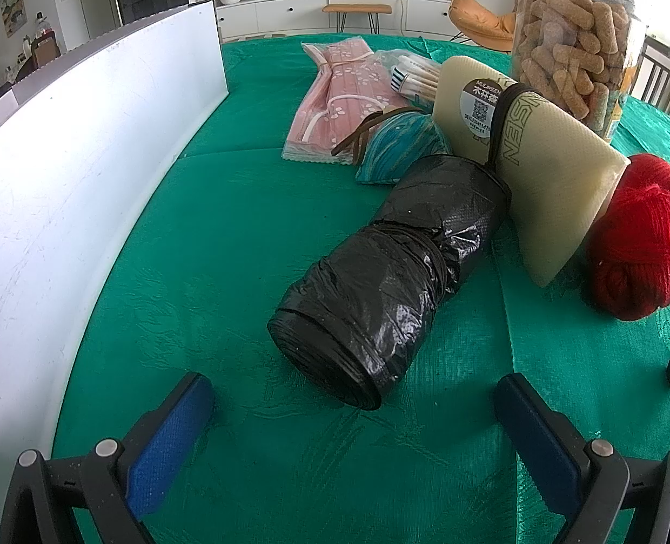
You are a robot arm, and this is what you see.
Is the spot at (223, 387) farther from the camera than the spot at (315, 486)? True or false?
true
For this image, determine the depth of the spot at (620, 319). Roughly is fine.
Roughly 12cm.
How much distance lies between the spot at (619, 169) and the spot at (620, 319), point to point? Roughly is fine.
Around 8cm.
